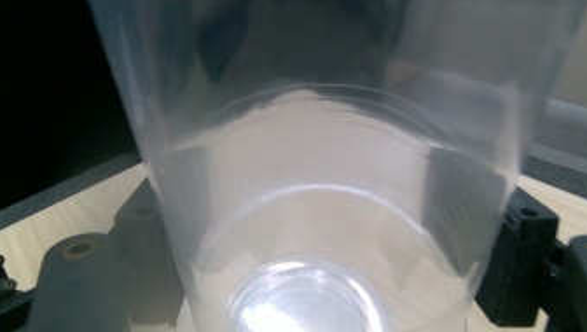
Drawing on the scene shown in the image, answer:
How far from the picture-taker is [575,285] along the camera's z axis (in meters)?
0.063

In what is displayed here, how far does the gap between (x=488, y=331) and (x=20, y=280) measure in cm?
42.1

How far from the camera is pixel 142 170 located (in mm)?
506

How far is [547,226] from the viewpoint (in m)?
0.073

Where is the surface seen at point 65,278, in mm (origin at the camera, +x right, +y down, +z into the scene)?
(-35, 17, 57)

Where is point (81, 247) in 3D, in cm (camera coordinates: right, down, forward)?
(-3.7, 1.4, 6.5)

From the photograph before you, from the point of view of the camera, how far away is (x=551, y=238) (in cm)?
7.4

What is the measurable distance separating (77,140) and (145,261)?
709 millimetres

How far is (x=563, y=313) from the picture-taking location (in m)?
0.069

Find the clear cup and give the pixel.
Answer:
[306,158]

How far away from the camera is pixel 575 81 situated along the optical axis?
1.308 meters

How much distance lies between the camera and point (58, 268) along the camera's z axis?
0.195 ft

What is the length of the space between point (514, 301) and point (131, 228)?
3.00 inches

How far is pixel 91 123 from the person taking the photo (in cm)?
68.0

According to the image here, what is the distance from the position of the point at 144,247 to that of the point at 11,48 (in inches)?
26.12
